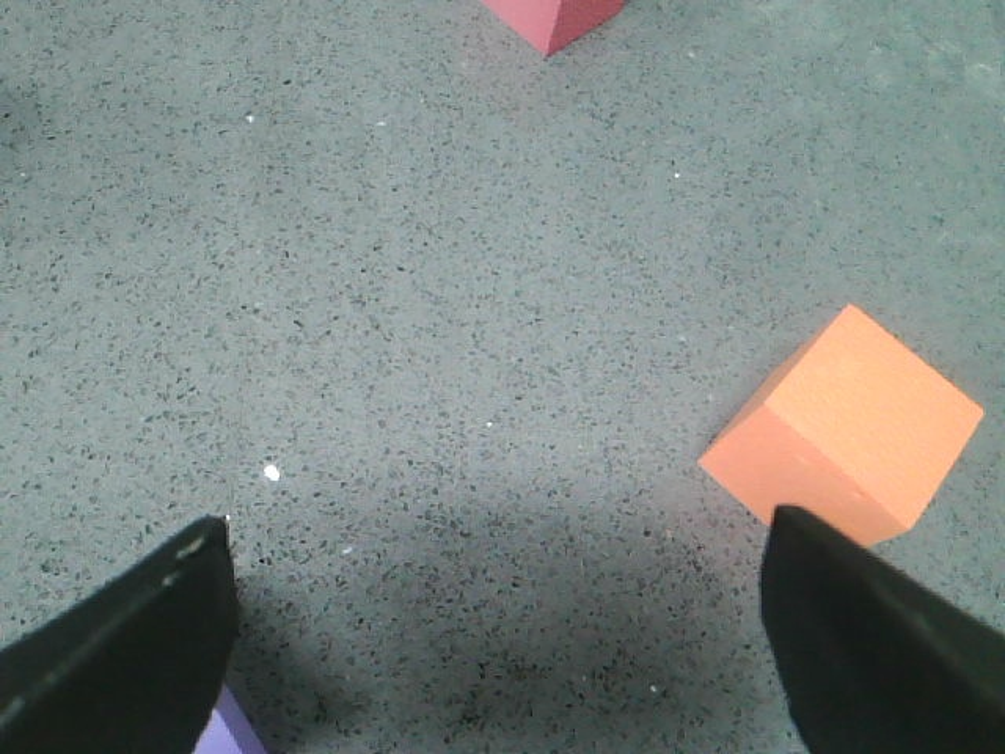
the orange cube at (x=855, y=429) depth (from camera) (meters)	0.261
